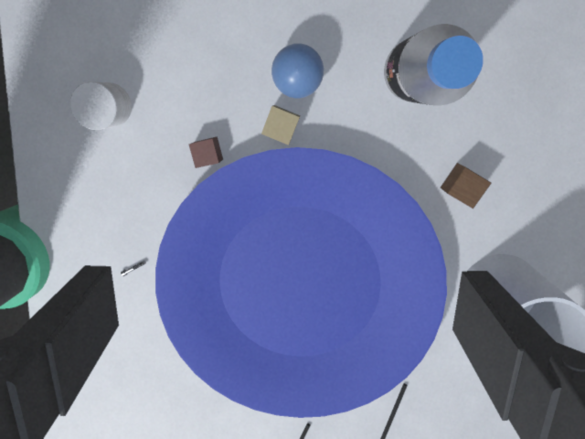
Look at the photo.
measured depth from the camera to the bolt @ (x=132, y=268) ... 457 mm
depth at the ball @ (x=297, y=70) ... 364 mm
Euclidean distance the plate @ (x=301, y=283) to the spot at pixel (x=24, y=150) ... 286 mm
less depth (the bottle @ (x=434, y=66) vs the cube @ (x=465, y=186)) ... The bottle
